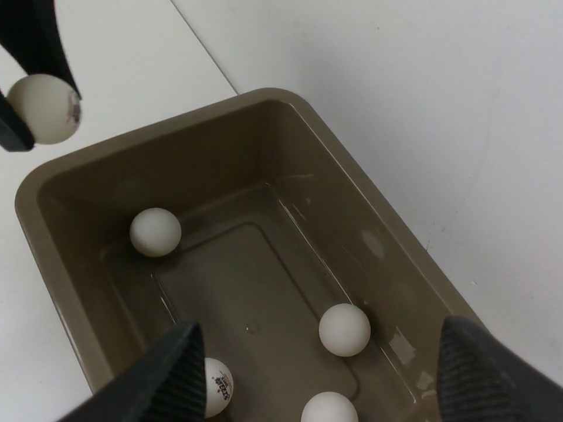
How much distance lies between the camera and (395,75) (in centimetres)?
33.0

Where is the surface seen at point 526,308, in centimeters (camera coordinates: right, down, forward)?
(14.6, 5.8, 31.0)

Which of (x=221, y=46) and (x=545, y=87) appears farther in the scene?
(x=221, y=46)

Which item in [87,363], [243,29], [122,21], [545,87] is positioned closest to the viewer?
[545,87]

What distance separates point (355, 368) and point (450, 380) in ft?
1.06

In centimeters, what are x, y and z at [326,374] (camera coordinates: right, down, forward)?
(3.6, 12.8, 41.3)

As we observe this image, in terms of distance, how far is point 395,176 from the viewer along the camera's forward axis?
0.38 meters

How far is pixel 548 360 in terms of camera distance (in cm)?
31.1

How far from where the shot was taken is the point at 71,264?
362 mm

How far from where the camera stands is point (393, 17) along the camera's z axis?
0.31 meters

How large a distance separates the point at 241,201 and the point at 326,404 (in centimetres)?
20.0

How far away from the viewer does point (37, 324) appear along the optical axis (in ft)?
1.36

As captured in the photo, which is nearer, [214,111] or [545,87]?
[545,87]

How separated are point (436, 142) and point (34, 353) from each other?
1.063 ft

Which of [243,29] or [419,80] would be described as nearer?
[419,80]

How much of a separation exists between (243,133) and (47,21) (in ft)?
0.58

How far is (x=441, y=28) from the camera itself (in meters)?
0.28

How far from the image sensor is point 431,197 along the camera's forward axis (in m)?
0.35

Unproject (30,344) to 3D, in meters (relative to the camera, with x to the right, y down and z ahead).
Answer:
(-0.187, 0.100, 0.406)

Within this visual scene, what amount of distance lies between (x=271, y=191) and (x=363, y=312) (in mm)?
142

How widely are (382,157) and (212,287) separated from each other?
0.18 meters

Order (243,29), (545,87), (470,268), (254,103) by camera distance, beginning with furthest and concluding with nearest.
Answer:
(243,29) → (254,103) → (470,268) → (545,87)

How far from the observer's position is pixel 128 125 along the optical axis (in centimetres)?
52.5
